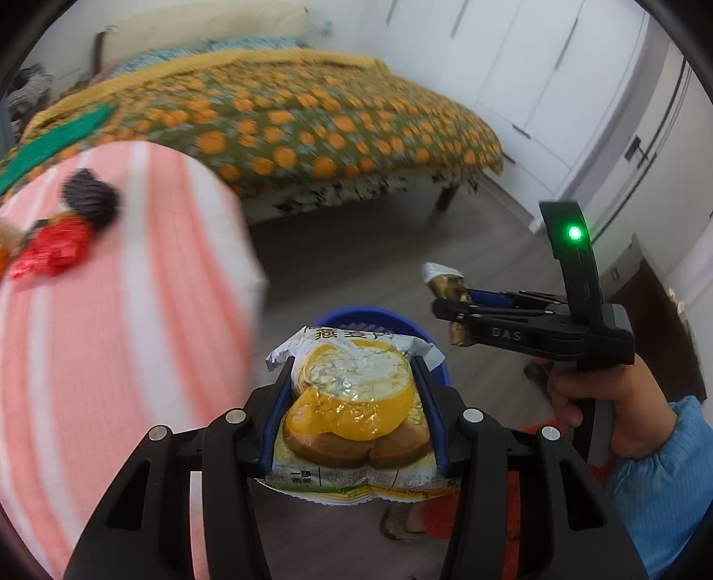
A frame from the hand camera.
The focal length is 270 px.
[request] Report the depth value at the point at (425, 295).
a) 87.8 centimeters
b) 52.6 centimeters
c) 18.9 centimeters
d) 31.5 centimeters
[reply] a)
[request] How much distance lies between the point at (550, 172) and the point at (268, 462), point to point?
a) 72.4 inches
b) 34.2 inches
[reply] a)
